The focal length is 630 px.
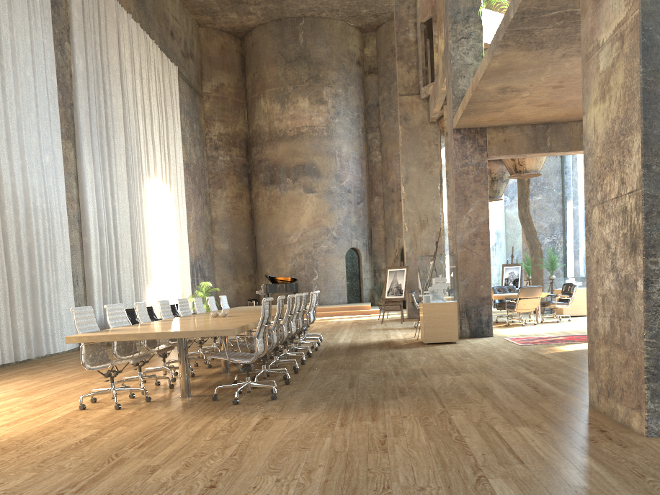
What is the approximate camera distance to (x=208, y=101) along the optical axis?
26.4 metres

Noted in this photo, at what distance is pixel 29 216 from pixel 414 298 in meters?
8.12

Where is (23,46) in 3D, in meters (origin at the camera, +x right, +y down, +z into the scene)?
(-5.63, -3.65, 12.36)

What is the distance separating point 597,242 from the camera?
195 inches

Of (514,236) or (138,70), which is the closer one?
(138,70)

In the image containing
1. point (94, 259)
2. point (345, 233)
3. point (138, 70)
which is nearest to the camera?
point (94, 259)

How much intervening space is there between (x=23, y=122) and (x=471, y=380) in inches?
379

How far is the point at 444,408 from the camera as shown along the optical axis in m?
5.34

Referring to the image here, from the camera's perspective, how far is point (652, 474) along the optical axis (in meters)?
3.27

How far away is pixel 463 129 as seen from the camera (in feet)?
39.1

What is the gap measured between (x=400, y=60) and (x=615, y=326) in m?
15.8

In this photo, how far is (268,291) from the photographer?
78.1 feet

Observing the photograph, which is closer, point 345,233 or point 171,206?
point 171,206

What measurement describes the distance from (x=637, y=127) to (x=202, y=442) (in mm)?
3694

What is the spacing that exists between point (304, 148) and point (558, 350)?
59.2 ft

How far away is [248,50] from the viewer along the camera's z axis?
27.3m

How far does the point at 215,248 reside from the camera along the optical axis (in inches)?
1025

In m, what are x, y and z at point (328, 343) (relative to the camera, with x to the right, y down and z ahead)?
(-0.04, 1.85, 12.13)

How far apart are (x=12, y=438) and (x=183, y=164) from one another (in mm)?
18407

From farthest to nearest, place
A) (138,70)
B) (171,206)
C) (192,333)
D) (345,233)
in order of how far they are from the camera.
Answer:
(345,233) → (171,206) → (138,70) → (192,333)

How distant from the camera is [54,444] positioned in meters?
4.76

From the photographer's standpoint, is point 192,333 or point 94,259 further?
point 94,259

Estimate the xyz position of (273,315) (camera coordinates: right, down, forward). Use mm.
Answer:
(-742, 889, 8286)
